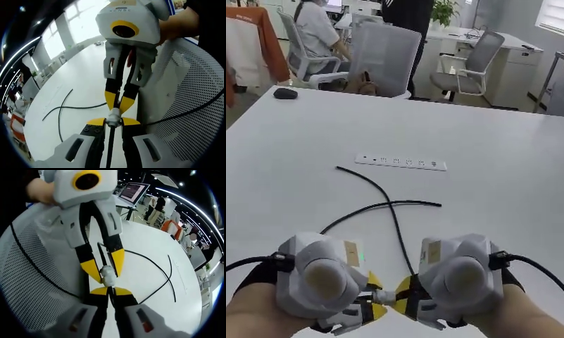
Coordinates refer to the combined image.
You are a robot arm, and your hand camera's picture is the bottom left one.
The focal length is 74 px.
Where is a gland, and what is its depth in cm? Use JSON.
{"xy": [107, 273], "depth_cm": 10.5}
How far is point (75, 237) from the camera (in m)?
0.09
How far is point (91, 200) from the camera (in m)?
0.08
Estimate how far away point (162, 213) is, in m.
2.57
